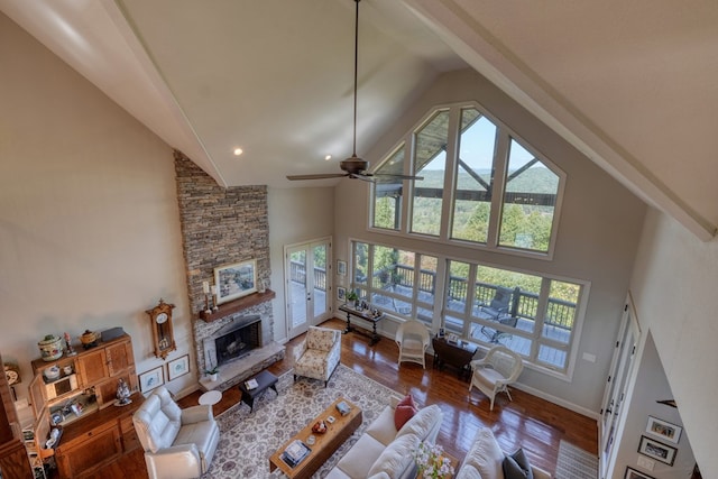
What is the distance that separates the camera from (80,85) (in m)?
4.12

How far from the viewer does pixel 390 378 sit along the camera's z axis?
6391mm

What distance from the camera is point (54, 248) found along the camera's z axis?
165 inches

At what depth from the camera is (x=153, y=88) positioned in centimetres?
343

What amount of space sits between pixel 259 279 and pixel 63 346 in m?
3.08

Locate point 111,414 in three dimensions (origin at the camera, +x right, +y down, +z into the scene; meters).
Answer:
(-3.39, 2.40, 4.49)

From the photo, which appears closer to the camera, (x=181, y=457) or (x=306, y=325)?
(x=181, y=457)

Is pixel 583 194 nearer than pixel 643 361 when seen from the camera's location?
No

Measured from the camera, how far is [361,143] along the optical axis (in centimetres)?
679

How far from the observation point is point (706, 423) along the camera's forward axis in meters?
1.75

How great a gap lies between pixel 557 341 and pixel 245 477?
17.6 ft

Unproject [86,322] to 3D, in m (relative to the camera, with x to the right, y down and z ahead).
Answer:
(-3.83, 1.17, 4.61)

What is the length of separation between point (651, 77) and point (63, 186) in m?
5.72

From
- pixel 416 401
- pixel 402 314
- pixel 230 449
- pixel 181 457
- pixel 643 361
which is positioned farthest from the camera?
pixel 402 314

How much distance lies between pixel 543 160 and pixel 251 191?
5.18m

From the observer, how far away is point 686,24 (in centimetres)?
116

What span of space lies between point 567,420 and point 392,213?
490 centimetres

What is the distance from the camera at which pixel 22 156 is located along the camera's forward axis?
3848 mm

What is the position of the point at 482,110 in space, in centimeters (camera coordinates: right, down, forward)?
(218, -226, 575)

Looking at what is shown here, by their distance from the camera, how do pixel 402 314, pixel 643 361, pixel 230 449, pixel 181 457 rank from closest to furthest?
pixel 643 361
pixel 181 457
pixel 230 449
pixel 402 314

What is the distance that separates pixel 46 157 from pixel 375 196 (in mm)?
5502

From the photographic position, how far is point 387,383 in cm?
627

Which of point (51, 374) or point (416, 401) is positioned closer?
point (51, 374)
